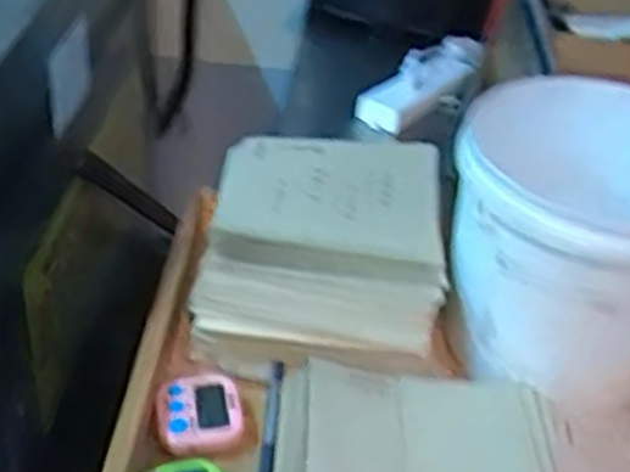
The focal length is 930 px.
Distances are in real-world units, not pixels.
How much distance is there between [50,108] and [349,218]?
45.4 cm

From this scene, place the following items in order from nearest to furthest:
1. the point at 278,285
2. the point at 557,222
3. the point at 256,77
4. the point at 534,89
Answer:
1. the point at 557,222
2. the point at 278,285
3. the point at 534,89
4. the point at 256,77

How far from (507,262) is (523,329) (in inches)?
2.24

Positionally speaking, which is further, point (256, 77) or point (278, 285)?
point (256, 77)

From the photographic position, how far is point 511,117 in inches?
30.02

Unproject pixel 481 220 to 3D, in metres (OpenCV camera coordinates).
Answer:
(0.118, -0.011, 0.652)

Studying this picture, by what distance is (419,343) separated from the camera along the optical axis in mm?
678

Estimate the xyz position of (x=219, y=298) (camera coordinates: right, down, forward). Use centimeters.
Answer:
(-6.9, 4.6, 67.8)

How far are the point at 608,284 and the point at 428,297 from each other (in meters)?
0.132

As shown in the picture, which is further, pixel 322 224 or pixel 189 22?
pixel 189 22

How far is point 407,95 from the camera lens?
3.650 feet

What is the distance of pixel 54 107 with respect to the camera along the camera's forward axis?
3.517 ft

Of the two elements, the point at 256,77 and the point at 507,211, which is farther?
the point at 256,77

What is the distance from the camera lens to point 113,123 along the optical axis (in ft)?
4.902

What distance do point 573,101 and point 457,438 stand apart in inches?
11.57

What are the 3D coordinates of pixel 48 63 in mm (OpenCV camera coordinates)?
(-298, -193, 1059)

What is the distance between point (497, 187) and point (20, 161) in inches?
24.63

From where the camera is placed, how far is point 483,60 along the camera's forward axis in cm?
124.1

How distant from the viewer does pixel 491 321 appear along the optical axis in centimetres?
69.5

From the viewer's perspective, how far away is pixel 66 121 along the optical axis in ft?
3.568

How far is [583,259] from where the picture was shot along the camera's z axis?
610mm

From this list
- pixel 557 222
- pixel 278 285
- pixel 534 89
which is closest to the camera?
pixel 557 222

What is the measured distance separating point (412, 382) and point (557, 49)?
374 millimetres
